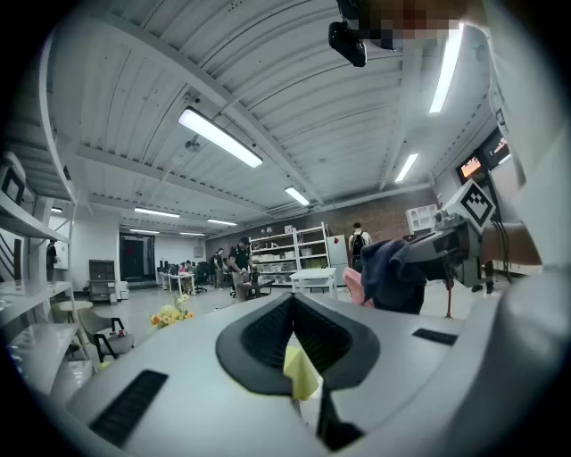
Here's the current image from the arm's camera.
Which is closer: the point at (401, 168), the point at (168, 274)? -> point at (401, 168)
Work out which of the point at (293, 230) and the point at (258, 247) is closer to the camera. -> point at (293, 230)
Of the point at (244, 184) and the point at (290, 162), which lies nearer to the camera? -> point at (290, 162)
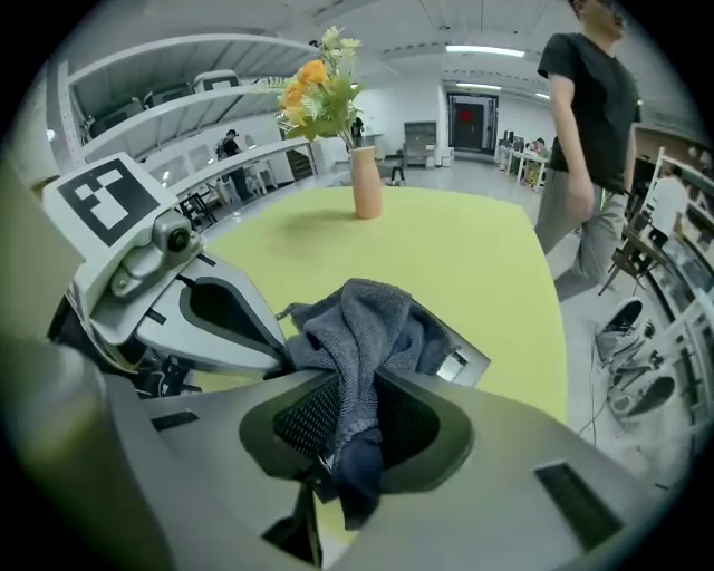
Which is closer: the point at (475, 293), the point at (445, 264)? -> point at (475, 293)
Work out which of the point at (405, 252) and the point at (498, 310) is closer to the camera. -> point at (498, 310)
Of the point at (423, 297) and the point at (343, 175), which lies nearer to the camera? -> point at (423, 297)
